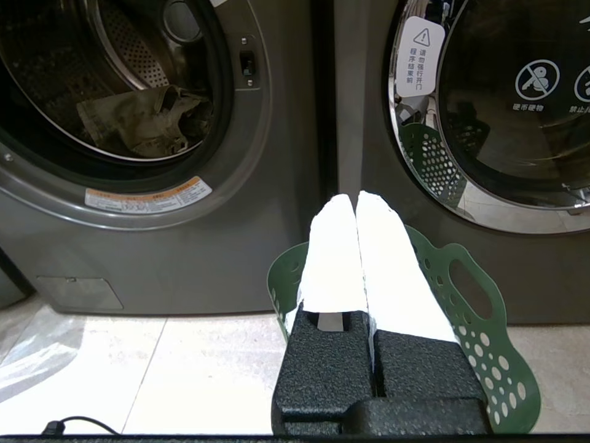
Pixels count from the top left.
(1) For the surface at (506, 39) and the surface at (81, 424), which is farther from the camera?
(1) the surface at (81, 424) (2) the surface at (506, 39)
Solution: (1) the surface at (81, 424)
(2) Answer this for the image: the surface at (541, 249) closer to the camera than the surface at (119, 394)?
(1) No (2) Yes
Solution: (2) Yes
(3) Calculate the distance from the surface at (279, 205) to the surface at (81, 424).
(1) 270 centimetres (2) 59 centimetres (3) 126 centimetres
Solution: (2) 59 centimetres
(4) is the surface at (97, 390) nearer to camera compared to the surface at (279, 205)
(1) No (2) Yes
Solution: (1) No
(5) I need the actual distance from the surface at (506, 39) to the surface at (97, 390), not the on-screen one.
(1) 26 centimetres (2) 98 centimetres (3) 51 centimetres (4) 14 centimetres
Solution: (2) 98 centimetres
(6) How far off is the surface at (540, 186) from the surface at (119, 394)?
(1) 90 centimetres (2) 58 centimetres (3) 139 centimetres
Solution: (1) 90 centimetres
